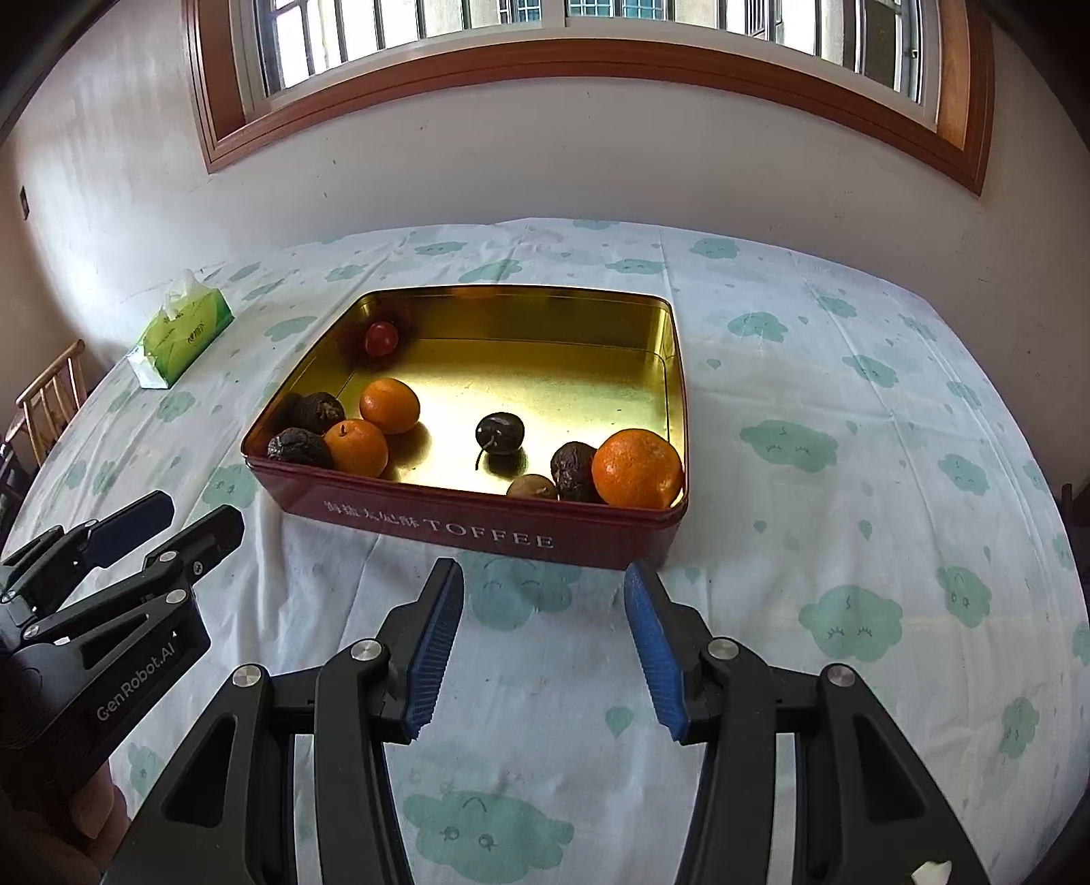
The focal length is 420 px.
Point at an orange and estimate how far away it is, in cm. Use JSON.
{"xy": [633, 468], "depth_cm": 17.8}
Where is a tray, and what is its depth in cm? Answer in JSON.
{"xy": [584, 363], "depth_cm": 29.6}
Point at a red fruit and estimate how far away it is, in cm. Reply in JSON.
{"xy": [380, 342], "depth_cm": 30.4}
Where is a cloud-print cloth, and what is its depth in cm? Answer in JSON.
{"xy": [872, 517], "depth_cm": 20.0}
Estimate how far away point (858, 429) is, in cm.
24.6
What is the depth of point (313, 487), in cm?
19.0
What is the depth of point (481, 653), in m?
0.172
